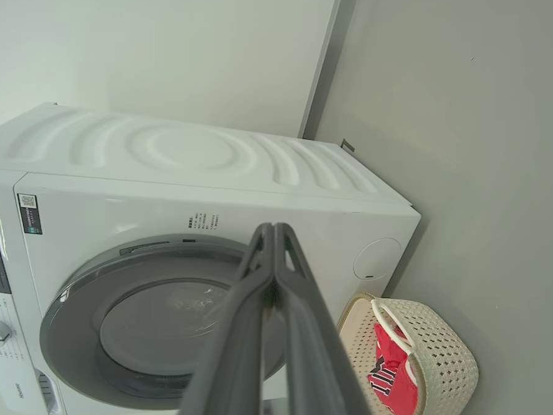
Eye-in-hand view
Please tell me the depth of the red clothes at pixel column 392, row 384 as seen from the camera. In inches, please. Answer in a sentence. The depth of the red clothes at pixel column 392, row 384 is 20.2 in.
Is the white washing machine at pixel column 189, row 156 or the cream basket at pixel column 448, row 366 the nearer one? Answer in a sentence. Of the white washing machine at pixel column 189, row 156 and the cream basket at pixel column 448, row 366, the lower depth value goes to the cream basket.
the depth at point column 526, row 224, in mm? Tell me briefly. Point column 526, row 224 sits 405 mm from the camera.
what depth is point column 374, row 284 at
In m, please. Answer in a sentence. The distance from the camera to point column 374, row 284 is 0.644 m.
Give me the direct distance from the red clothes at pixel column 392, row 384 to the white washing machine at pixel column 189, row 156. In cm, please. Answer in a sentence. The distance of the red clothes at pixel column 392, row 384 from the white washing machine at pixel column 189, row 156 is about 57.1 cm.
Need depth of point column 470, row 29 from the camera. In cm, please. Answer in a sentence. The distance from the camera to point column 470, row 29 is 52.3 cm.
